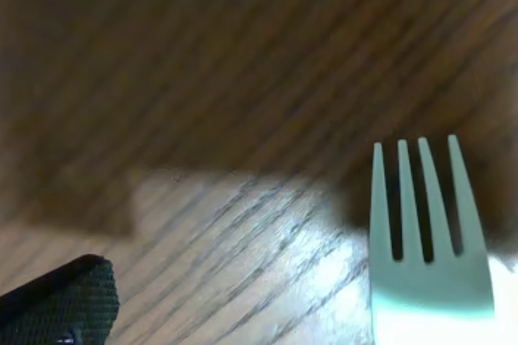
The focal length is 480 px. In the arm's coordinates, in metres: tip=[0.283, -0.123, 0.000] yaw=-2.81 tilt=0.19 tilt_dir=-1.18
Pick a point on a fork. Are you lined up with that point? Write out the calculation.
Fork: at (433, 295)
Where the gripper would land: (325, 264)
Error right in the image ≈ 0.021 m
Error up in the image ≈ 0.002 m
Image right, in the arm's axes = (cos(yaw), sin(yaw)) = (cos(-2.81), sin(-2.81)) = (-0.946, -0.326)
Image up, in the arm's axes = (-sin(yaw), cos(yaw)) = (0.326, -0.946)
Move = error right * image right + error up * image up = 0.021 * (-0.946, -0.326) + 0.002 * (0.326, -0.946) = (-0.019, -0.009) m
Target = tip + move = (0.283, -0.123) + (-0.019, -0.009) = (0.264, -0.132) m
Distance to move = sqrt((-0.019)^2 + (-0.009)^2) = 0.021 m
Lined up (within 0.02 m)? 0.021 >= 0.02, so no
